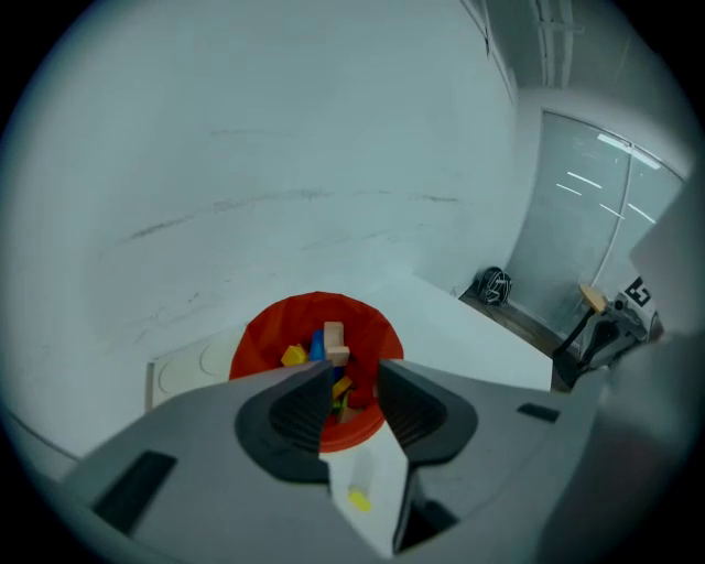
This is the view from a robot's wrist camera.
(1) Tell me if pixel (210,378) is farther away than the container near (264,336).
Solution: Yes
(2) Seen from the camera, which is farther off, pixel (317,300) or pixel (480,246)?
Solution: Pixel (480,246)
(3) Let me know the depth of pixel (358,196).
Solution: Approximately 0.345 metres
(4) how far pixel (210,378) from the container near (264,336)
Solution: Approximately 0.173 metres
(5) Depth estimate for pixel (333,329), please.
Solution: Approximately 0.241 metres
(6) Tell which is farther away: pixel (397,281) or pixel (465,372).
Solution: Pixel (397,281)
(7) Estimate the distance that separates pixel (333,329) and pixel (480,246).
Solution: Approximately 1.717 metres
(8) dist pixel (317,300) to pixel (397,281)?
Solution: Approximately 0.440 metres
